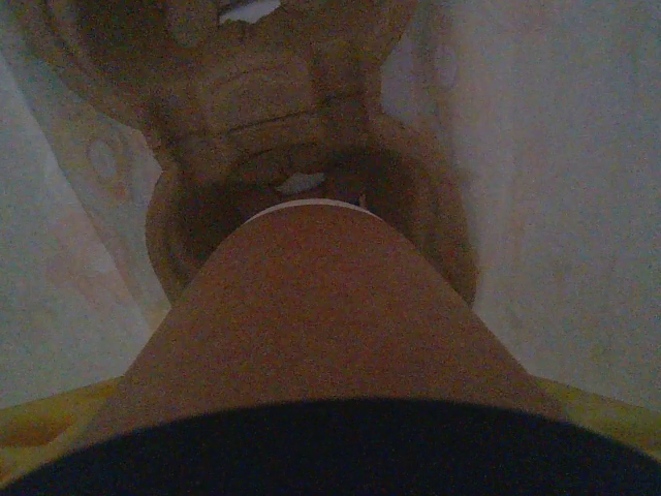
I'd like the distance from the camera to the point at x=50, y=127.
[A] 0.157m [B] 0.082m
A
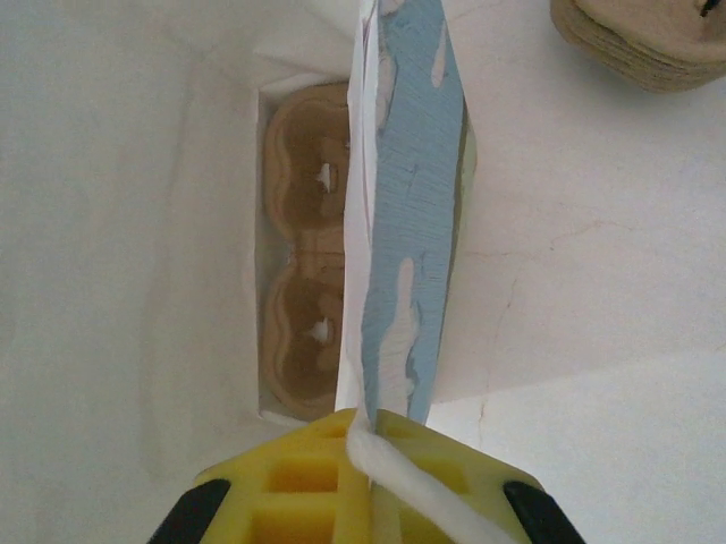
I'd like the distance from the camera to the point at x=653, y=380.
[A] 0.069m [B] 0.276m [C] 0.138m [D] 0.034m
B
